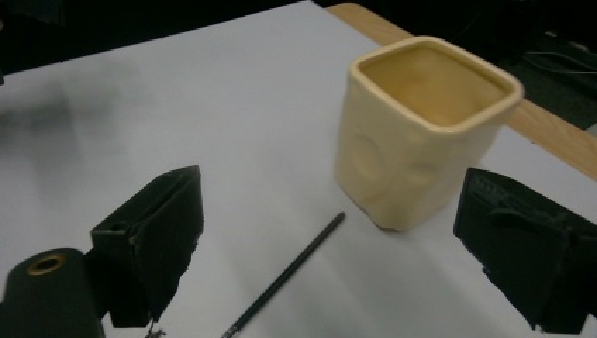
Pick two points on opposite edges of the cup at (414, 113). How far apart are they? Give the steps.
Physical size ≈ 12.8 cm
Endpoints: (356, 202), (458, 48)
Size in pixels = √((458 - 356)² + (202 - 48)²) = 185 px
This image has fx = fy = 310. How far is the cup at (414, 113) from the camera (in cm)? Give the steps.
Distance from the camera = focal length · physical size / size in pixels = 310 · 12.8 / 185 = 21.4 cm
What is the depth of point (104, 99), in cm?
33.8
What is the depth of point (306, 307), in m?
0.201
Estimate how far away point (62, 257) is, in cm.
6.1
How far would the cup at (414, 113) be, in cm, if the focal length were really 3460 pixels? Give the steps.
Distance from the camera = focal length · physical size / size in pixels = 3460 · 12.8 / 185 = 239.4 cm
